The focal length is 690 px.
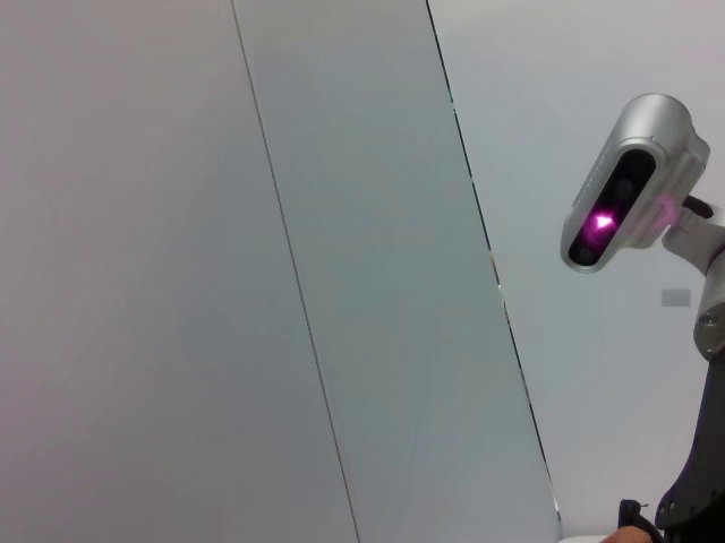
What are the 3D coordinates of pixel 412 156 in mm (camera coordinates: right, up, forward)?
(66, 135, 787)

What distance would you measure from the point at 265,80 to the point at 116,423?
326mm

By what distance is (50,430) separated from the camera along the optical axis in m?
0.378

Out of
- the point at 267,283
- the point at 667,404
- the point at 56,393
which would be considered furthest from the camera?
the point at 667,404

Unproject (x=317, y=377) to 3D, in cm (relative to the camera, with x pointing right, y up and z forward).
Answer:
(-3.1, -8.5, 56.6)

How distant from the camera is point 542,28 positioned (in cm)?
83.3

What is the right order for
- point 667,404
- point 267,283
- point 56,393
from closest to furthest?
point 56,393, point 267,283, point 667,404

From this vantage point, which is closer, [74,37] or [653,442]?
[74,37]

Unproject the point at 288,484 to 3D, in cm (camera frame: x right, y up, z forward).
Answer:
(-4.9, -15.6, 51.2)

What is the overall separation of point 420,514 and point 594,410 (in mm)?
314

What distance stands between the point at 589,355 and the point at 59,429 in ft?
2.106

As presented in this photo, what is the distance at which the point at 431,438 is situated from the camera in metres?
0.684

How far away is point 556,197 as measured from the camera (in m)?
0.843

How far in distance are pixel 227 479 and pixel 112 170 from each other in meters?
0.218

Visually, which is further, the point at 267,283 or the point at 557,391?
the point at 557,391

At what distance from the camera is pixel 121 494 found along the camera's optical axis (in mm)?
403

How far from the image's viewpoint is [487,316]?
84.9 cm

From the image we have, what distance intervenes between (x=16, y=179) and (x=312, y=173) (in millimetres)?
278

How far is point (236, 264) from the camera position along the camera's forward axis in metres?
0.520

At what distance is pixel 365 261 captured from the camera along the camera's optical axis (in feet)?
2.166

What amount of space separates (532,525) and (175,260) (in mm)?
566

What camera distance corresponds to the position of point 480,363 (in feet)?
2.643

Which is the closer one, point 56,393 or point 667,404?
point 56,393
